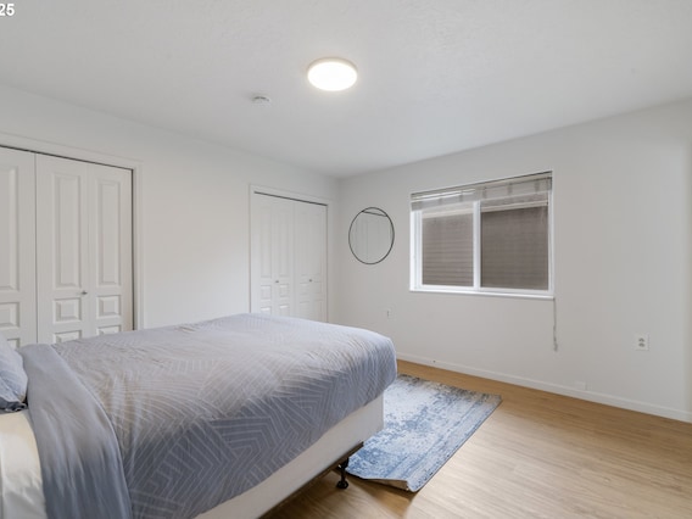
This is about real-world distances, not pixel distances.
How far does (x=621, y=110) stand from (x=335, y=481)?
342 cm

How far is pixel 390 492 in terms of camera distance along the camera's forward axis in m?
1.77

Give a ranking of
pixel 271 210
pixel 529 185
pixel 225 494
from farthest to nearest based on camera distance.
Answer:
pixel 271 210 → pixel 529 185 → pixel 225 494

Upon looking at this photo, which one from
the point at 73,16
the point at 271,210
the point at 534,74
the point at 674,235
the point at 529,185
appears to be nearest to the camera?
the point at 73,16

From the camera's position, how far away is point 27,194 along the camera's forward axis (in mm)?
2402

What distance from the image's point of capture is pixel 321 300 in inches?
181

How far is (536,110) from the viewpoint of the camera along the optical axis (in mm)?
2612

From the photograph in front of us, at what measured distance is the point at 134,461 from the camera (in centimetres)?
95

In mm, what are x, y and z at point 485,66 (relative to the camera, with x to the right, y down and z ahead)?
(855, -1184, 2019)

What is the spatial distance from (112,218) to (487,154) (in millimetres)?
3583

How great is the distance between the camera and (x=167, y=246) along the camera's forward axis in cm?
307

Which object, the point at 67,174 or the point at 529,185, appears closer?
the point at 67,174

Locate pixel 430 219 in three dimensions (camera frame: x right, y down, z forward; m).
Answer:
(1.03, -0.48, 4.03)

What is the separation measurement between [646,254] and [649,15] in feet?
5.75

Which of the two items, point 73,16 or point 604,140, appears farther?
point 604,140

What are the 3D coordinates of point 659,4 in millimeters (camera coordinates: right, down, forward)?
(1480, -1204, 1547)

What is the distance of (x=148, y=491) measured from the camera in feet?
3.15

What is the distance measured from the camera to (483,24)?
5.48 ft

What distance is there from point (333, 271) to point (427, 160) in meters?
1.96

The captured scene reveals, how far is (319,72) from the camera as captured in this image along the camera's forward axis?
2.02 metres

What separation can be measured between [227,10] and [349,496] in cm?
252

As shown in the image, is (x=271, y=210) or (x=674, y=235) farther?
(x=271, y=210)

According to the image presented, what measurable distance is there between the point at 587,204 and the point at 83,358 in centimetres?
371
